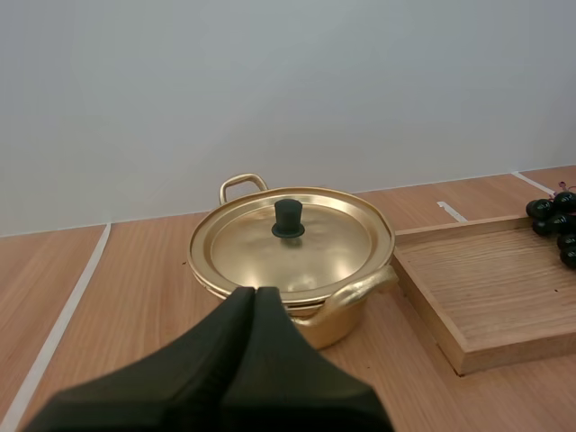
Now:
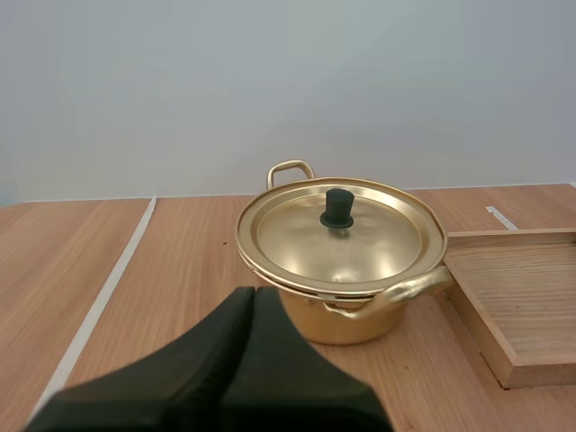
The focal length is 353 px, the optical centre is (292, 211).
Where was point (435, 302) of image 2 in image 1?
[392, 300]
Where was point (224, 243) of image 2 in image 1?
[183, 263]
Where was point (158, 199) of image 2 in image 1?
[114, 224]
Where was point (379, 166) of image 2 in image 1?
[333, 172]
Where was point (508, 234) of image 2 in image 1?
[457, 226]
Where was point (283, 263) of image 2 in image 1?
[237, 278]
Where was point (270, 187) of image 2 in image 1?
[222, 203]
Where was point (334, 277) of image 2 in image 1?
[288, 287]
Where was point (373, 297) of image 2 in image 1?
[323, 302]
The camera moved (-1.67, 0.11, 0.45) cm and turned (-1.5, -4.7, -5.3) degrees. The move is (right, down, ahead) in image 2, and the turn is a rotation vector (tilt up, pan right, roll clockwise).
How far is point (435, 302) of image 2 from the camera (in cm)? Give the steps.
Same point in image 1: (392, 300)
Lens distortion: small
With the camera's turn undone = (392, 300) rotated by (1.5, 4.7, 5.3) degrees = (415, 303)
Disparity in x = 415 - 435 = -20 px
Pixels from centre = 415 - 292 = 123 px
Depth = (focal length * move right - pixels from centre * move ahead) / disparity = (353 * (-1.67) - 123 * 0.45) / (-20) = (-589.51 - 55.35) / (-20) = -644.86 / (-20) = 32.2 cm
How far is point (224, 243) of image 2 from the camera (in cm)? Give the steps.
Same point in image 1: (183, 263)
Lens distortion: small
With the camera's turn undone = (183, 263) rotated by (1.5, 4.7, 5.3) degrees = (210, 244)
Disparity in x = 210 - 224 = -14 px
Pixels from centre = 210 - 292 = -82 px
Depth = (focal length * move right - pixels from centre * move ahead) / disparity = (353 * (-1.67) - (-82) * 0.45) / (-14) = (-589.51 - (-36.9)) / (-14) = -552.61 / (-14) = 39.5 cm
